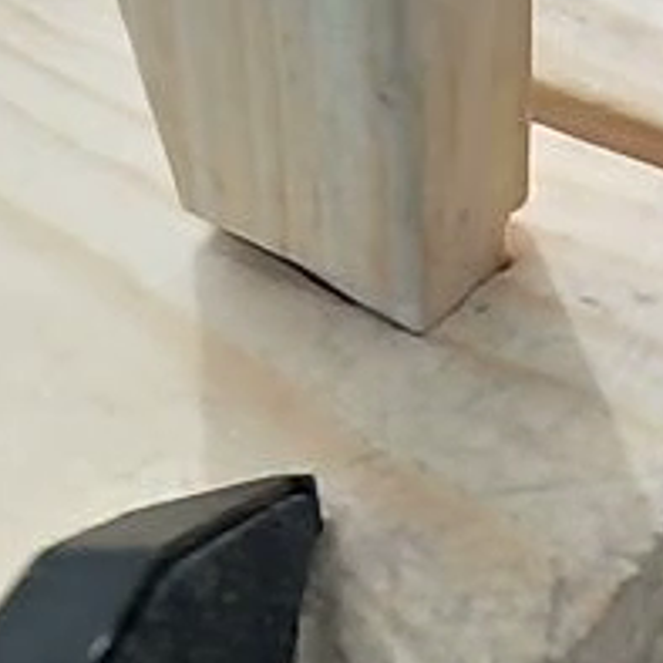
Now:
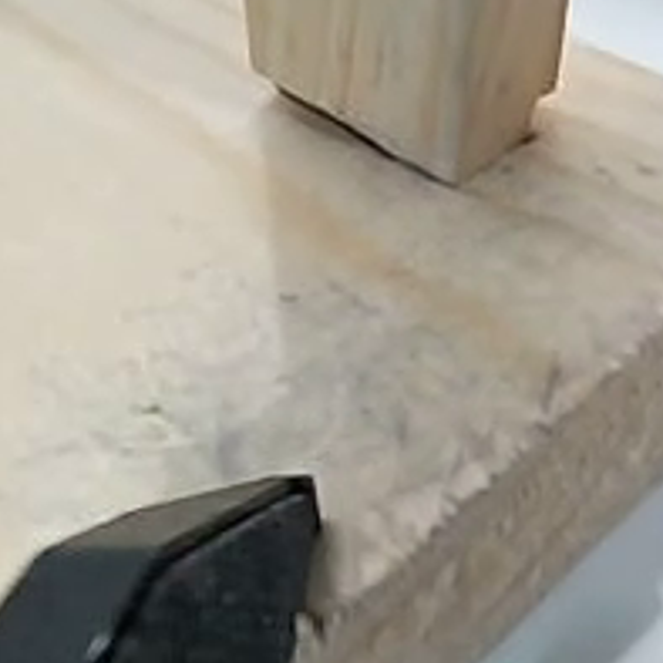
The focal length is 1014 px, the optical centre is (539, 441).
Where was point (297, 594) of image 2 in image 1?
on the gripper
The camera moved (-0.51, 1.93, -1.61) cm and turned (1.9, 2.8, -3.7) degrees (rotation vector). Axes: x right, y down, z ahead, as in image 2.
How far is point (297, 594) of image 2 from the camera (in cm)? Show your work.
In image 1: it moves with the camera, so can't triangulate
Depth ≈ 8.7 cm
